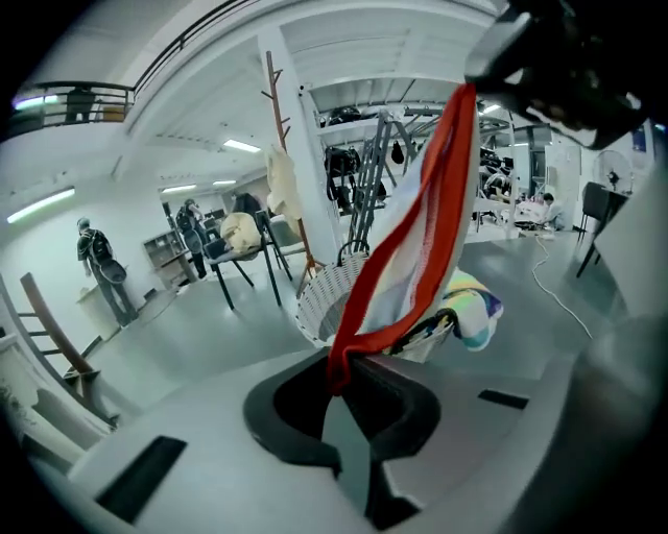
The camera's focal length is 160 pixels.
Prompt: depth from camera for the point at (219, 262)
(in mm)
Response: Roughly 894 millimeters

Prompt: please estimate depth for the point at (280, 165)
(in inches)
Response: Roughly 31.6 inches

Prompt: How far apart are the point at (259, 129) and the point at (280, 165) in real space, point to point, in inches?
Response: Roughly 145.8 inches

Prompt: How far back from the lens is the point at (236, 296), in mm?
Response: Roughly 1337 millimeters

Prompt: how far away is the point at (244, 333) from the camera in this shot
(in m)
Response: Roughly 0.892 meters

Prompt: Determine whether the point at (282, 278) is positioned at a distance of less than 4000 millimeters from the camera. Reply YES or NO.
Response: YES

